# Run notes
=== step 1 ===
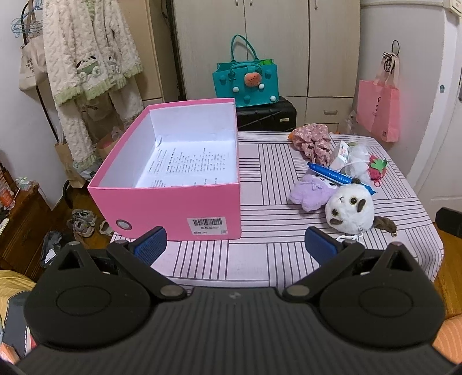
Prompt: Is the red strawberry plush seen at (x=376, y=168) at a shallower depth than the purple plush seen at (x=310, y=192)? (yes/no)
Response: no

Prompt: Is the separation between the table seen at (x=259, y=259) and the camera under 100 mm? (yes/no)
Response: no

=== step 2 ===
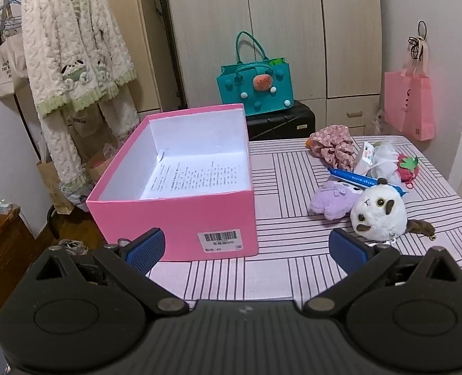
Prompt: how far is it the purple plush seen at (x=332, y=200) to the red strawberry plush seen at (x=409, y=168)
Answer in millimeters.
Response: 194 mm

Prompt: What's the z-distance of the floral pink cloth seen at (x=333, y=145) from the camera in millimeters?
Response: 448 mm

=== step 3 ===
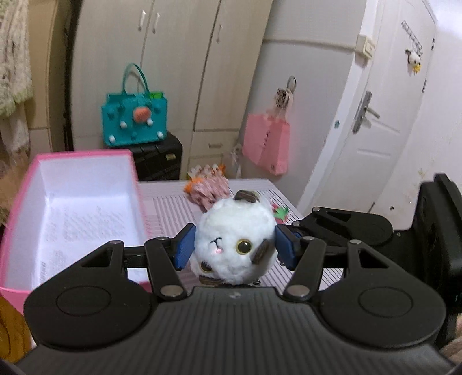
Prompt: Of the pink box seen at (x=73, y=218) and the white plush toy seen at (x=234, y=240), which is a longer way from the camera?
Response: the pink box

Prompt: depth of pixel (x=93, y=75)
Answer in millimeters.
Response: 761 mm

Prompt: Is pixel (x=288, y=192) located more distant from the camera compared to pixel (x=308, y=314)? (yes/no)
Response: yes

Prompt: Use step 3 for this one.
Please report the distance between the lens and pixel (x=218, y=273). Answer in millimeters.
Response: 139 mm

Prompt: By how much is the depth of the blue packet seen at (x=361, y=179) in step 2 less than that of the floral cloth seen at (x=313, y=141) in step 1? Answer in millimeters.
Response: 93 mm

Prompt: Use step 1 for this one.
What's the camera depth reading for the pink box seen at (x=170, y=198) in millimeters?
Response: 243 mm

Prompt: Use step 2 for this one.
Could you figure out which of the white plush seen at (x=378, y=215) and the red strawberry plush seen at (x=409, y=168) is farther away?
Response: the red strawberry plush

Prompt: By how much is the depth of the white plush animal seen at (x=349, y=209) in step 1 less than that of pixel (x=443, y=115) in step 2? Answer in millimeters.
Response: 437 mm

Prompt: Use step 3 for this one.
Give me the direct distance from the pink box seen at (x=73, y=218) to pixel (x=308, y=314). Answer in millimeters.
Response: 430 mm

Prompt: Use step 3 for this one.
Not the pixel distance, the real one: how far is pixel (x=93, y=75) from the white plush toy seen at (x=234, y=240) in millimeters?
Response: 1035 mm

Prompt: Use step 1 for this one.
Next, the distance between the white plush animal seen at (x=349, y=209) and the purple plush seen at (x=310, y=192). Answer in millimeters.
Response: 68 mm

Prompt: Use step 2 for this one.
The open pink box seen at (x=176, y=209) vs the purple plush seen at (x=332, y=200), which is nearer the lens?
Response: the open pink box

